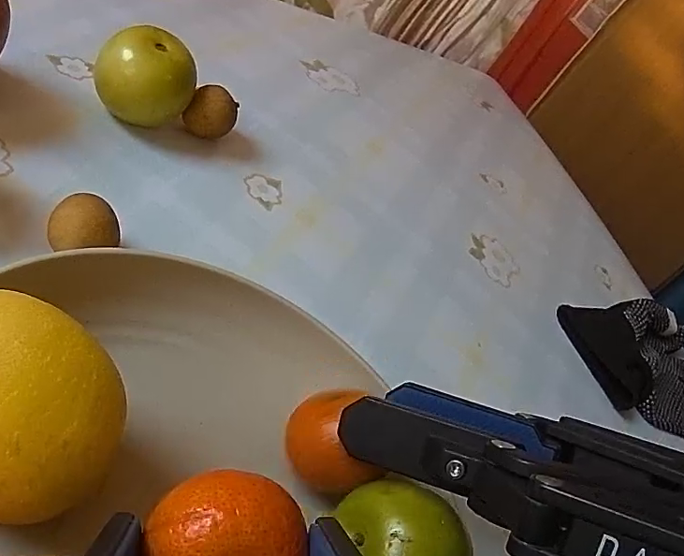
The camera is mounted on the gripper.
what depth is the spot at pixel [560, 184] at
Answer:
around 61 centimeters
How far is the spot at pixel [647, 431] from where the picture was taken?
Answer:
around 42 centimeters
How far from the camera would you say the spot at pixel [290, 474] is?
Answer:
around 23 centimeters
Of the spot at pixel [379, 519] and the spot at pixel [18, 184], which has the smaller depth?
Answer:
the spot at pixel [379, 519]
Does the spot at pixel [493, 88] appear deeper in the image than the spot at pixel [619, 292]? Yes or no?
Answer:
yes
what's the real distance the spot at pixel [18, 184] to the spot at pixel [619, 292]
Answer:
around 45 centimeters
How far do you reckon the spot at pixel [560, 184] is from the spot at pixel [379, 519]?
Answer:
around 48 centimeters
